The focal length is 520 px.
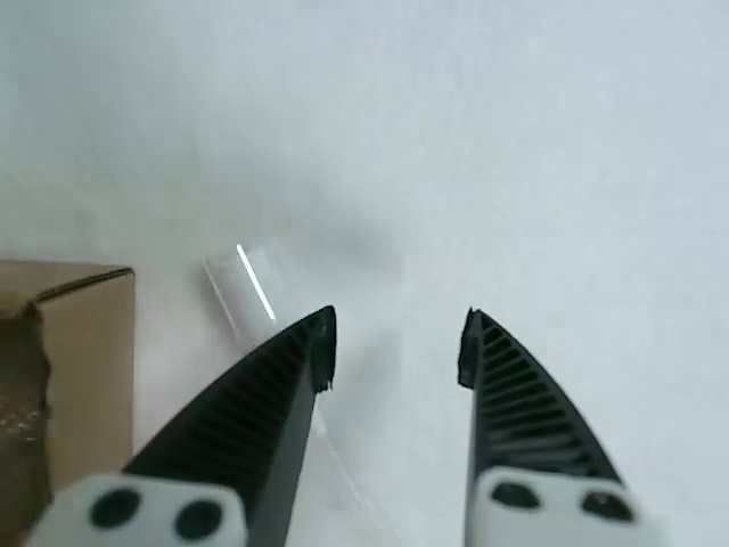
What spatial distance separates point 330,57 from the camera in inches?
7.33

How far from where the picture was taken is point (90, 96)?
179 millimetres

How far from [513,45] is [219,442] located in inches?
6.70

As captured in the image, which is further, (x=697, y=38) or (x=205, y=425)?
(x=697, y=38)

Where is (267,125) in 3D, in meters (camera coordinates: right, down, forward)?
(-0.032, -0.050, 0.184)

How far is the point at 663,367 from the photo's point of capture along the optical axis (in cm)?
20.3

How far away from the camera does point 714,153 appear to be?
199mm

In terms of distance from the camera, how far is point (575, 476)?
8.3 centimetres

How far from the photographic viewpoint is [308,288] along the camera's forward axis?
187 millimetres

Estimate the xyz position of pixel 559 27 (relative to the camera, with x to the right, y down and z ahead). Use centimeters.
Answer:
(7.5, -8.8, 19.2)

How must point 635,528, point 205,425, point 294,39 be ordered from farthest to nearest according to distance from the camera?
point 294,39
point 205,425
point 635,528

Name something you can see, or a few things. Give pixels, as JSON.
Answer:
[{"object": "thin clear strip", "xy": [242, 283]}]

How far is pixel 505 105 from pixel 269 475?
0.157 m

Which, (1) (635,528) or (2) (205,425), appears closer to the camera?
(1) (635,528)

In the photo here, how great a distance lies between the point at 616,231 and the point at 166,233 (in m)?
0.167

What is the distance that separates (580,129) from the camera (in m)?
0.195

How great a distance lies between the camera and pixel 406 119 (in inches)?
7.46

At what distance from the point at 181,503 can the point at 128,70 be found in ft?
0.508
